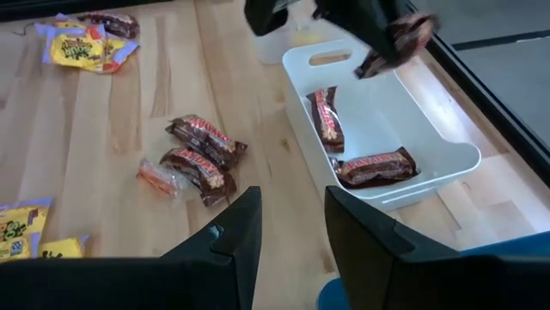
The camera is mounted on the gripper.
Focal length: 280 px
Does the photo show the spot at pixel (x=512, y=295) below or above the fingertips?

Below.

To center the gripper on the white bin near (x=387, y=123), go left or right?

Right.

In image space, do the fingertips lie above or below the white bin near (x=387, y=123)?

Below.

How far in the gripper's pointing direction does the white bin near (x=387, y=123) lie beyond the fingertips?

10.1 inches.

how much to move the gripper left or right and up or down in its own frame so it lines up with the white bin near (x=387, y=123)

5.3 inches to the right, then 1.4 inches down.

